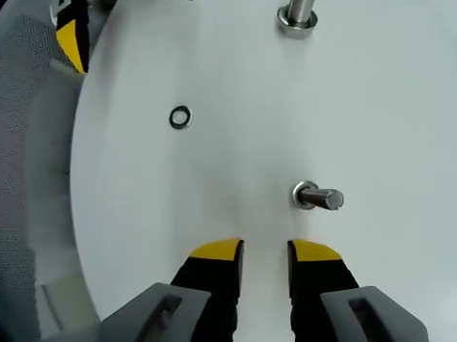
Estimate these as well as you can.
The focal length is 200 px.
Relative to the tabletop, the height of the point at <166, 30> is 0 mm.
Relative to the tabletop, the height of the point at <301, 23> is 17 mm.
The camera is 142 mm above the tabletop.
